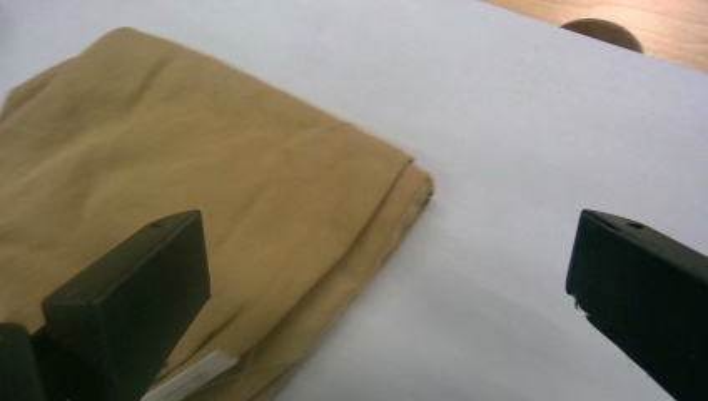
Seen from the camera, the spot at <326, 60> lies at a depth of 19.5 centimeters.
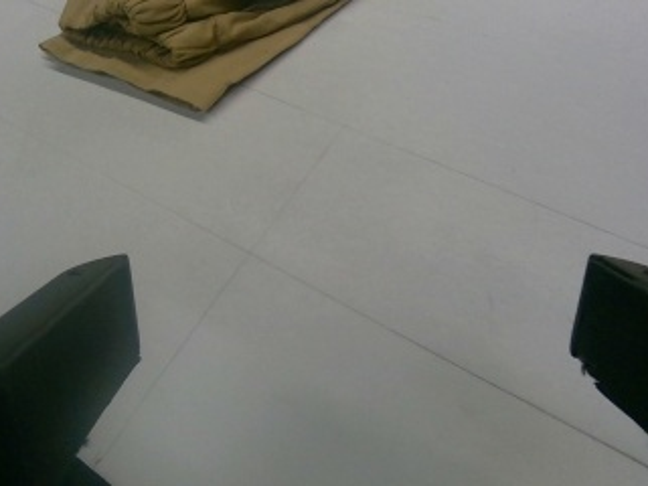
Seen from the camera, the spot at <278, 274> lies at a depth of 20.8 centimeters.
